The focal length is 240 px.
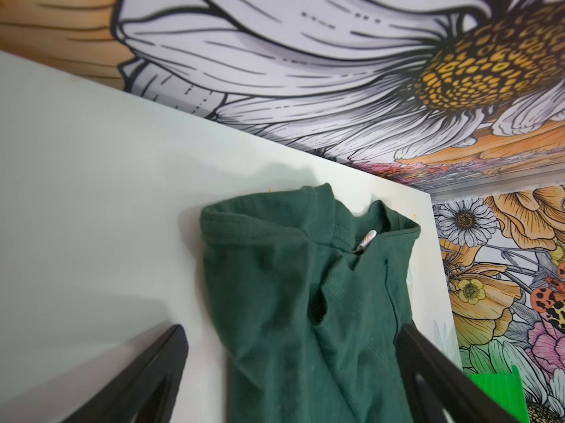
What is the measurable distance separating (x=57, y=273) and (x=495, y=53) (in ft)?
0.654

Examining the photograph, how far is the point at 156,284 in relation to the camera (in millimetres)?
100

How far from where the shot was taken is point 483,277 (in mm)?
588

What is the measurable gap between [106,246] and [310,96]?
0.116m

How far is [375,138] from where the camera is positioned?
19.5 cm

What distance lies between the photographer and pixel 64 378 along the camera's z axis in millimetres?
78

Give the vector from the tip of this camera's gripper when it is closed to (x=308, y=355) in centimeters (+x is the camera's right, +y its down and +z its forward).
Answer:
(1.2, 3.8, 5.7)

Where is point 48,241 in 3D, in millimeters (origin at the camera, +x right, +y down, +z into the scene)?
(-74, 9, 79)

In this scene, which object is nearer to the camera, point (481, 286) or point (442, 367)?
point (442, 367)

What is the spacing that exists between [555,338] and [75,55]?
2.811ft

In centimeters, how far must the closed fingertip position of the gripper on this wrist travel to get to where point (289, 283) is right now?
3.6

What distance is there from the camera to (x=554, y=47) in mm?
108

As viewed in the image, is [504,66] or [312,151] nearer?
[504,66]

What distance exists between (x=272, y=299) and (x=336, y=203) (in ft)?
0.371

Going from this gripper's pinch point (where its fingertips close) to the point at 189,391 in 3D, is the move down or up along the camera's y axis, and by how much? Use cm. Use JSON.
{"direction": "down", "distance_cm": 2.3}

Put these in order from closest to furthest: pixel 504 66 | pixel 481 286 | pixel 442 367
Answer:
pixel 442 367
pixel 504 66
pixel 481 286

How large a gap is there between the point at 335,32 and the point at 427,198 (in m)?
0.589

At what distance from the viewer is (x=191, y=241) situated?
0.372 ft

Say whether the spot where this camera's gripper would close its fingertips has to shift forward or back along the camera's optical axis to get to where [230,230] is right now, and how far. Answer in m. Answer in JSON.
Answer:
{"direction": "forward", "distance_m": 0.022}

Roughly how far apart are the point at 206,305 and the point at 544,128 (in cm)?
34.3

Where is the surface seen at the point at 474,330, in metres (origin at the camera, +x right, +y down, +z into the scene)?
(0.497, 0.288, 0.597)

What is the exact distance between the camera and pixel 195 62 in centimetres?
9.9

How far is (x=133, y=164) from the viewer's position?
0.102 meters

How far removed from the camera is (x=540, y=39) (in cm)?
10.2

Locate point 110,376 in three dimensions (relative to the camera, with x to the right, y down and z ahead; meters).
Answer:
(-0.058, 0.053, 0.086)

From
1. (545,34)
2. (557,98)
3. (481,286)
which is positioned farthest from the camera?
(481,286)

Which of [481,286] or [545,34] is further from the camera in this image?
[481,286]
